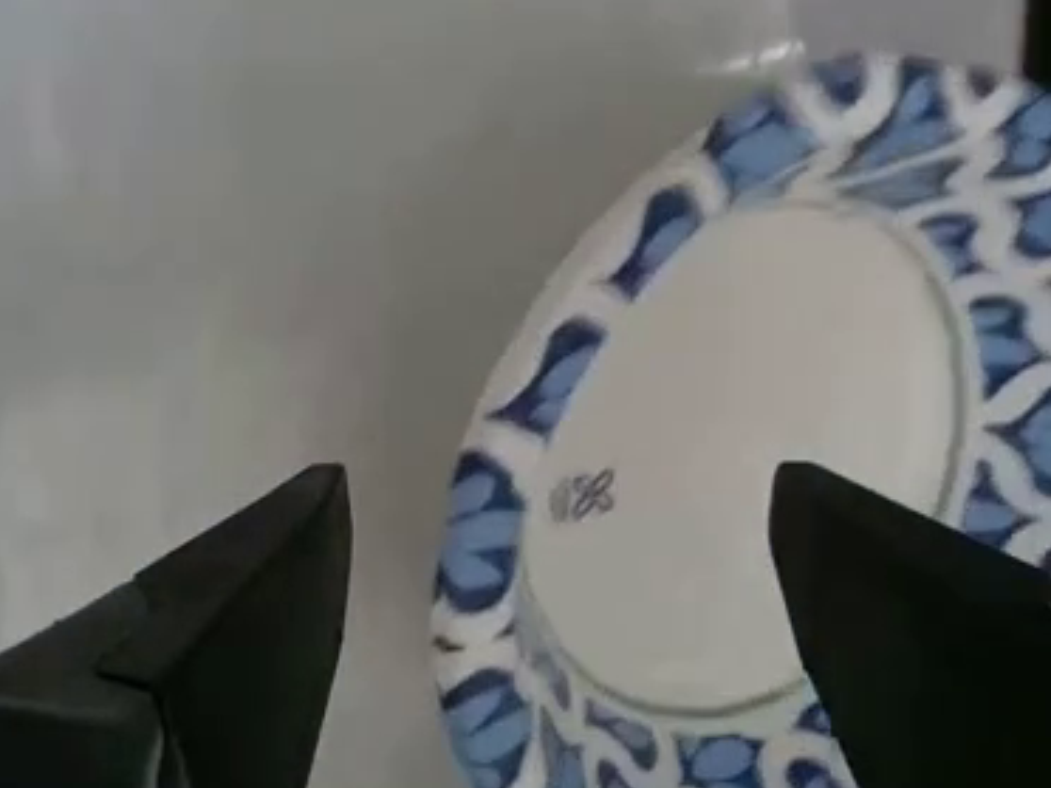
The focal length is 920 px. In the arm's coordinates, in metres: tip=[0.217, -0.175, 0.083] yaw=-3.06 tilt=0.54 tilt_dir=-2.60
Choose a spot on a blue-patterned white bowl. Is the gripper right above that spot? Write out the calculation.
Blue-patterned white bowl: at (848, 300)
Where the gripper would land: (346, 410)
Gap right in the image ~ 0.116 m
Gap up in the image ~ 0.019 m
Image right, in the arm's axes = (cos(yaw), sin(yaw)) = (cos(-3.06), sin(-3.06)) = (-0.997, -0.082)
Image up, in the arm's axes = (-sin(yaw), cos(yaw)) = (0.082, -0.997)
Move = gap right * image right + gap up * image up = 0.116 * (-0.997, -0.082) + 0.019 * (0.082, -0.997) = (-0.114, -0.028) m
Target = tip + move = (0.217, -0.175) + (-0.114, -0.028) = (0.103, -0.203) m
Length of the move = sqrt((-0.114)**2 + (-0.028)**2) = 0.117 m
Lined up (within 0.02 m)? 0.117 >= 0.02, so no
